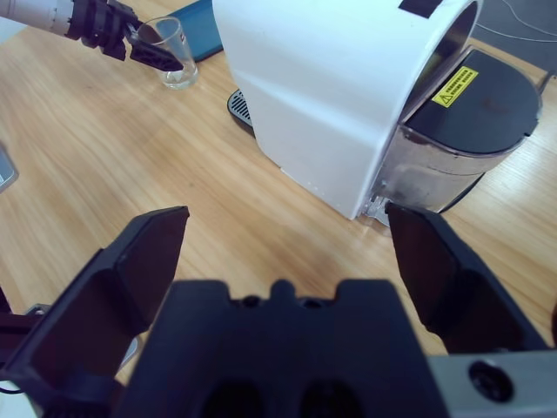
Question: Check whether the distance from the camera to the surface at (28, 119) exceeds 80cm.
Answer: no

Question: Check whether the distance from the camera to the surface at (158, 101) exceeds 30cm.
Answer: yes

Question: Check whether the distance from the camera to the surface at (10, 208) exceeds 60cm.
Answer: no

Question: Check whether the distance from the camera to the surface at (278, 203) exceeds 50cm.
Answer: no

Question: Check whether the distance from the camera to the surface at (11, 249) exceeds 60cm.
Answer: no

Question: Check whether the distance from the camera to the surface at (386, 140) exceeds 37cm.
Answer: no

